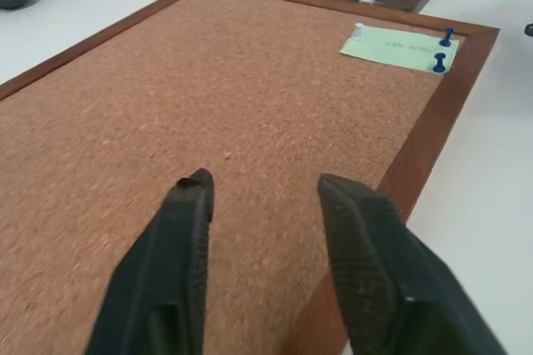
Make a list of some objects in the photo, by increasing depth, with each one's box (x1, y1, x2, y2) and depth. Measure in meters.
1. blue push pin: [433, 52, 445, 73], 0.249 m
2. light green paper note: [340, 27, 459, 74], 0.274 m
3. white push pin: [351, 23, 365, 40], 0.296 m

